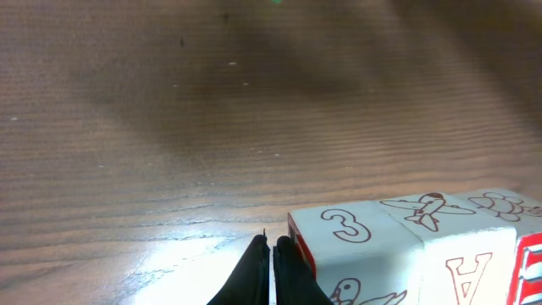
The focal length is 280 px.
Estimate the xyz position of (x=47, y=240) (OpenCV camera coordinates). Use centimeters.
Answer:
(-14.7, 5.6, 17.6)

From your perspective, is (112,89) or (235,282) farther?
(112,89)

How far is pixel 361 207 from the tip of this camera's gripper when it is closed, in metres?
0.035

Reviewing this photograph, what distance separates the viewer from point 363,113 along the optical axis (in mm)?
228

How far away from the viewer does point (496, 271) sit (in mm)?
90

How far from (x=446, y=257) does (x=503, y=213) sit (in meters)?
0.032

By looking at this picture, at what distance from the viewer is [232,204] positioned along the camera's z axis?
20.3 cm

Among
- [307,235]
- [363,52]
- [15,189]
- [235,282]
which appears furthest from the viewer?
[363,52]

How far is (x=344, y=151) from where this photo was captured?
0.224 m

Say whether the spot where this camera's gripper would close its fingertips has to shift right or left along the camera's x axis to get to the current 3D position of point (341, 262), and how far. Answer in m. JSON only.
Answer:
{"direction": "right", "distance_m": 0.019}

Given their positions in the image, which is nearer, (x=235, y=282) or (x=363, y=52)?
(x=235, y=282)

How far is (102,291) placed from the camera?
0.602ft

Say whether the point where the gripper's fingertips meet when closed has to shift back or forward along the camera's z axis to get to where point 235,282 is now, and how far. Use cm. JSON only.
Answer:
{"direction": "back", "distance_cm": 3.3}

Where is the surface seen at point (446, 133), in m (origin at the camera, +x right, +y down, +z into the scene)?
(0.157, -0.018, 0.247)

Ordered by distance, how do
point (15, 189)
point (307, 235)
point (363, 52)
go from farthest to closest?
point (363, 52), point (15, 189), point (307, 235)

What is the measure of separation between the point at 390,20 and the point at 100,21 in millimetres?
225

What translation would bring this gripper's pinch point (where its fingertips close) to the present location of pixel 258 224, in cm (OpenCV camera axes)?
(-1.0, 2.0, 11.3)

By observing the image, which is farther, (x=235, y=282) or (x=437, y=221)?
(x=437, y=221)

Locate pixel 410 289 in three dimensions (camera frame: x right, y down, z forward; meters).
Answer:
(0.042, 0.041, 0.083)

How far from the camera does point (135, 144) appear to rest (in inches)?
7.42

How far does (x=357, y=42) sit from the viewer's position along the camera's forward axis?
0.746 feet

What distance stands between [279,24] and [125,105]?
0.128m

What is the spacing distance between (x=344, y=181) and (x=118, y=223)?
169 mm

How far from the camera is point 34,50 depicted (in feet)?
0.574

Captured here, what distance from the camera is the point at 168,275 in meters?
0.193

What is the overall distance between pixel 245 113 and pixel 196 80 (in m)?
0.042

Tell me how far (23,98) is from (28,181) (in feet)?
0.174
